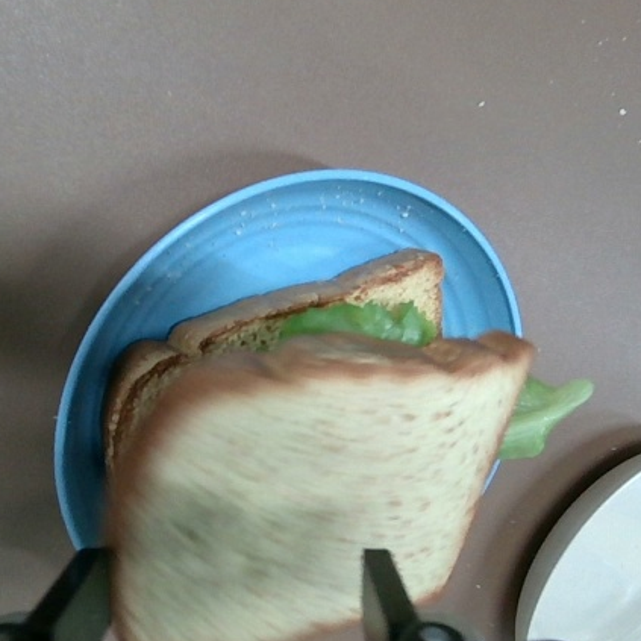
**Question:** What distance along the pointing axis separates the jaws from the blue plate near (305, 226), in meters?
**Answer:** 0.063 m

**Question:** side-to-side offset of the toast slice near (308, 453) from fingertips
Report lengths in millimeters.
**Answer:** 20 mm right

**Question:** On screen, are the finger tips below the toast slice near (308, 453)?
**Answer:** yes

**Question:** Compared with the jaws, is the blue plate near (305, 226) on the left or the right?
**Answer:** right

